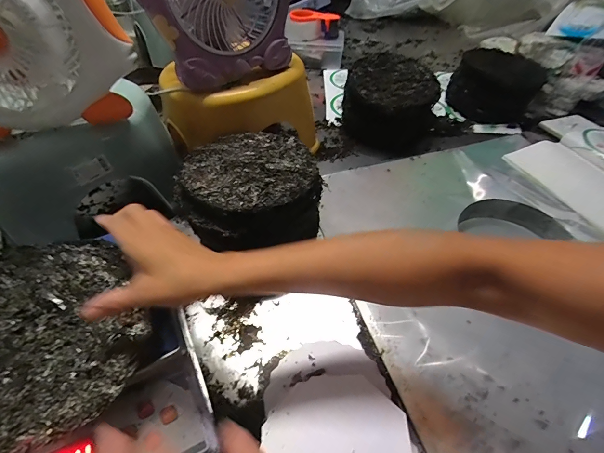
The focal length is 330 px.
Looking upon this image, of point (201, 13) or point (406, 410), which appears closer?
point (406, 410)

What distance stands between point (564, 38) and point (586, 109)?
0.318 metres

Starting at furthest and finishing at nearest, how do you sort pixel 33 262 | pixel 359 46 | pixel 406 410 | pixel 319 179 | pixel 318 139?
pixel 359 46 > pixel 318 139 > pixel 319 179 > pixel 406 410 > pixel 33 262

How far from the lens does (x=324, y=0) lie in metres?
1.556

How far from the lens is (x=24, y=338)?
31.9 cm

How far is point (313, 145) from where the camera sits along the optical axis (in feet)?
2.500

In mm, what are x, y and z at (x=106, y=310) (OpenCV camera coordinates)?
(-171, 73, 288)

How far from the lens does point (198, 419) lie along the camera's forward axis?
34.8 cm

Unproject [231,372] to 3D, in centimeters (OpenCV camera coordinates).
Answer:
(-9.3, 19.3, 43.6)

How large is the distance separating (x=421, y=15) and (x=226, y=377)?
1837 millimetres

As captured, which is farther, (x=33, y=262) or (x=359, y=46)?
(x=359, y=46)

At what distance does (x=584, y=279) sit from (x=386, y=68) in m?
0.690

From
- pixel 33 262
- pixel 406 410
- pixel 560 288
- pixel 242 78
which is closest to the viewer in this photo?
pixel 560 288

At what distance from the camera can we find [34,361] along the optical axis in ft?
1.006

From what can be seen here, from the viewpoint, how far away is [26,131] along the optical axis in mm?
463

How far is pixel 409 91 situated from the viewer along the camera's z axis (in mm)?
745

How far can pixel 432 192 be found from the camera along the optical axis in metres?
0.673

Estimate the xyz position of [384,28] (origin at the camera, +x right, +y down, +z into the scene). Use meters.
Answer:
(0.384, -0.927, 1.542)

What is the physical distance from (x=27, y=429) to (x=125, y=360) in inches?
3.19

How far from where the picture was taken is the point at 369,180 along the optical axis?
688mm

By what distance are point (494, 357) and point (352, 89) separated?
591 millimetres

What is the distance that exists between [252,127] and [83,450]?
0.564 metres

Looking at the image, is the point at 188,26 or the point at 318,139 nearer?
the point at 188,26
